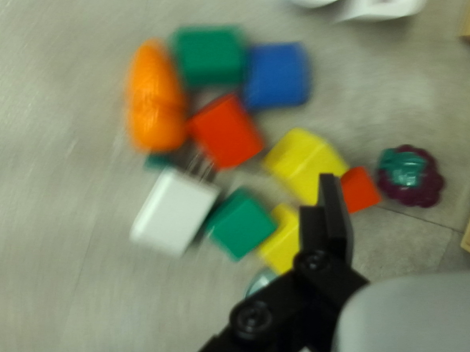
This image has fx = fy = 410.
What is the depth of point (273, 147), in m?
0.31
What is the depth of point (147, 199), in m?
0.29
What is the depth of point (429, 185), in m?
0.31
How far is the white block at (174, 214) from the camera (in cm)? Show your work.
Physical size ~ 4.0 cm
Endpoints: (147, 199), (199, 228)
Size in the image = sqrt((199 - 147)**2 + (228 - 199)**2) = 60 px
Depth = focal length * physical size / size in the image = 410 * 4.0 / 60 = 27.3 cm
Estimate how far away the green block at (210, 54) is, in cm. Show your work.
Physical size ~ 4.4 cm
Endpoints: (175, 58), (246, 52)
Size in the image = sqrt((246 - 175)**2 + (58 - 52)**2) = 71 px
Depth = focal length * physical size / size in the image = 410 * 4.4 / 71 = 25.4 cm
